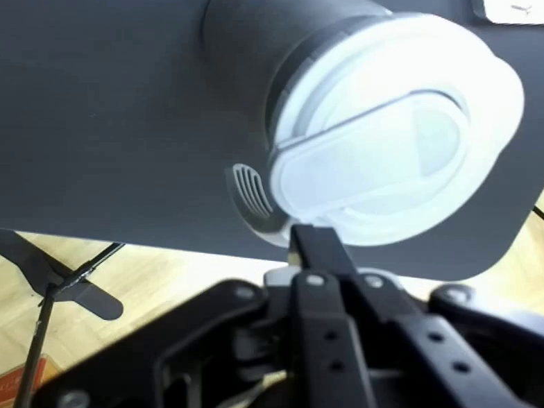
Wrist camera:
which is deeper the surface at (318, 146) or the surface at (174, 132)
surface at (174, 132)

what depth is the surface at (379, 307) at
(Unit: inches) Digits only.
4.7

Quick one: depth of the glare-washed pale lid at (402, 66) (inches)? Digits only.
6.6

